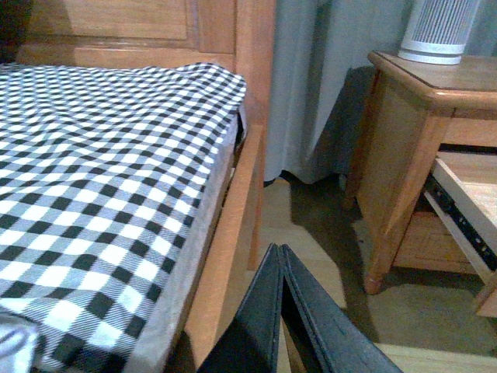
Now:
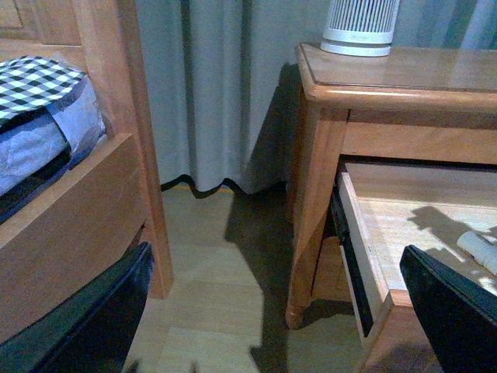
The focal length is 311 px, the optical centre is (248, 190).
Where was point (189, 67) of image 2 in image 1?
hidden
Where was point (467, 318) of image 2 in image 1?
on the gripper
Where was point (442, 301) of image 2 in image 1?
on the gripper
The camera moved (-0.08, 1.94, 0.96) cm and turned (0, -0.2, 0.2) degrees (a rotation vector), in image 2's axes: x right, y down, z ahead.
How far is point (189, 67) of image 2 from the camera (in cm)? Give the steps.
Same point in image 1: hidden, so can't triangulate
Estimated depth ≈ 84.5 cm
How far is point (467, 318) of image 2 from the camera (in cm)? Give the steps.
Same point in image 1: it moves with the camera, so can't triangulate
Estimated depth ≈ 7.5 cm
